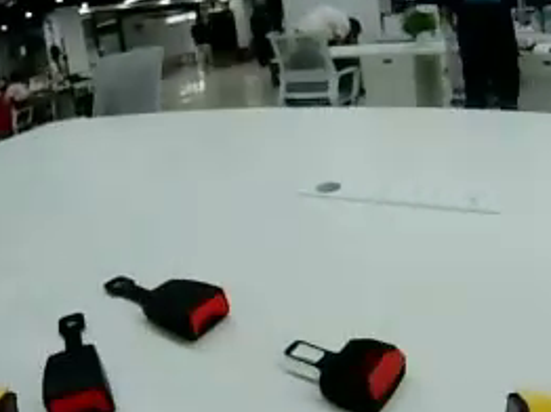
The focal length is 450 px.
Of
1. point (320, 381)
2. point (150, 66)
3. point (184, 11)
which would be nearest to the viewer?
point (320, 381)

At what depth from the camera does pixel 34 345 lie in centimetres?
38.2

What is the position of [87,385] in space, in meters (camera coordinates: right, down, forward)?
(-0.137, 0.134, 0.288)

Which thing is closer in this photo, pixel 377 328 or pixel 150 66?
pixel 377 328

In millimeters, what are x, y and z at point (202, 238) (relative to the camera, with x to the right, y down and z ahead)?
(-95, 43, 580)

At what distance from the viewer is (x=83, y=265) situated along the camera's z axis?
54.0cm

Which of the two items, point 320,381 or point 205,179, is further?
point 205,179

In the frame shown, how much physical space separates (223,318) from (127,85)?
1750mm

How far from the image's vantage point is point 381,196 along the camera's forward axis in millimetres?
647

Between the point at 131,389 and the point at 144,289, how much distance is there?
14.7 centimetres

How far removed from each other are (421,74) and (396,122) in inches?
101.42

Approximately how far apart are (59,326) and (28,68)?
703.5cm

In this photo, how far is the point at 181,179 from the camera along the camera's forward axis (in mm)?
833

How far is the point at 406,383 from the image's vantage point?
30.4 cm

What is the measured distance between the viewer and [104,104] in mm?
1947

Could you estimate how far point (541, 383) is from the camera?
27.3cm

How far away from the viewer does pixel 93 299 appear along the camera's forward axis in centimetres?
45.9

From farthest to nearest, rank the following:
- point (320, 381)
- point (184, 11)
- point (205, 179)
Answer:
point (184, 11), point (205, 179), point (320, 381)

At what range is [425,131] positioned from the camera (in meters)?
0.980

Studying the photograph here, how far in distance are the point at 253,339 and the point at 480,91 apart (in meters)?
2.842

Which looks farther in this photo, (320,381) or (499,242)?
(499,242)

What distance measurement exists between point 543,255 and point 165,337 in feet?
1.357

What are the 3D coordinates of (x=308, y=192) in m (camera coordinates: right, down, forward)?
(0.051, -0.022, 0.697)
